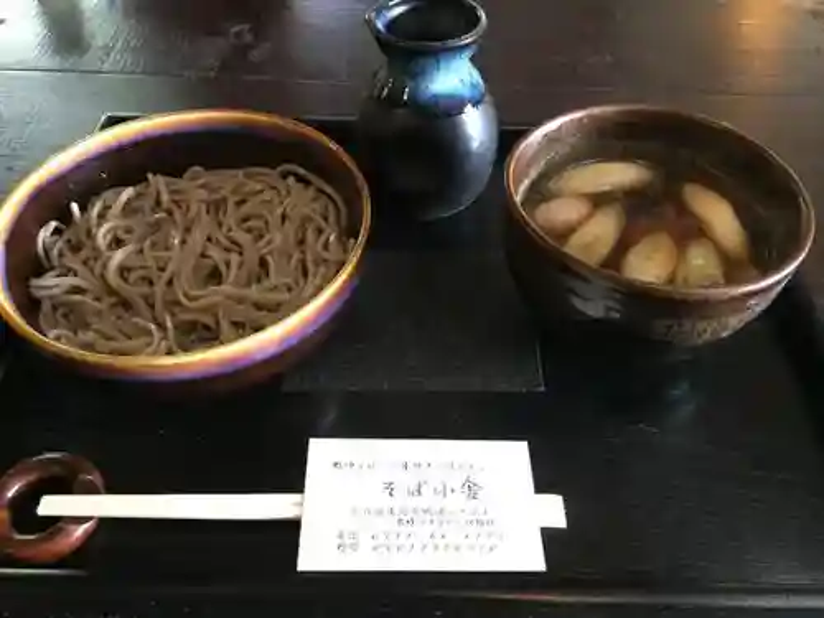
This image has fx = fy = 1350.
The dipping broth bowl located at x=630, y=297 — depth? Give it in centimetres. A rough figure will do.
57 cm
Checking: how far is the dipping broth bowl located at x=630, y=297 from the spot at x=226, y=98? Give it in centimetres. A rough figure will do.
35 cm
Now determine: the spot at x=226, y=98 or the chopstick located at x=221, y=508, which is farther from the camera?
the spot at x=226, y=98
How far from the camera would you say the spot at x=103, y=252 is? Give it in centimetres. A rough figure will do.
65 cm
